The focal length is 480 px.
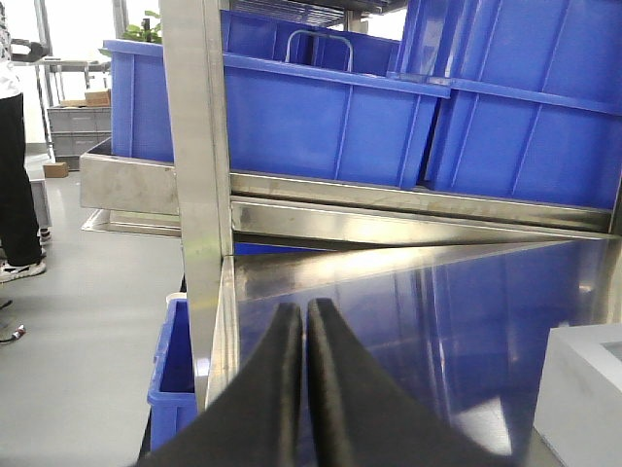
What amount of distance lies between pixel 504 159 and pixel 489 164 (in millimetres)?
24

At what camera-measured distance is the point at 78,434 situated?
1311mm

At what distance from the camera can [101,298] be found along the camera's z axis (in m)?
2.007

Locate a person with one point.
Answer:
(15, 175)

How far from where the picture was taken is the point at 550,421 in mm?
319

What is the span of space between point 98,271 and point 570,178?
6.690 feet

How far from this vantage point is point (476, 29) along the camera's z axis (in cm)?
67.2

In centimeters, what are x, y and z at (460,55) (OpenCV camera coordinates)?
(23.0, -22.5, 69.8)

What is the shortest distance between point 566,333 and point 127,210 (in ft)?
1.716

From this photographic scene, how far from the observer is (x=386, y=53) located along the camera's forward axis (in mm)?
1113

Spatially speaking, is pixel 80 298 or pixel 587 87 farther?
pixel 80 298

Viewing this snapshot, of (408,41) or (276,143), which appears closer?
(276,143)

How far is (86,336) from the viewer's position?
1751 mm

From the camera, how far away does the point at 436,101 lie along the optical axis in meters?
0.734

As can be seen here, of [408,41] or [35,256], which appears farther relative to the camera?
[35,256]

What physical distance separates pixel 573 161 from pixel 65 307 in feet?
6.137

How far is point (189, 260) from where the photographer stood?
61.8 cm

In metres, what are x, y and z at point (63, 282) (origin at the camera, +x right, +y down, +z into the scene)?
(-1.050, 0.313, 2.141)
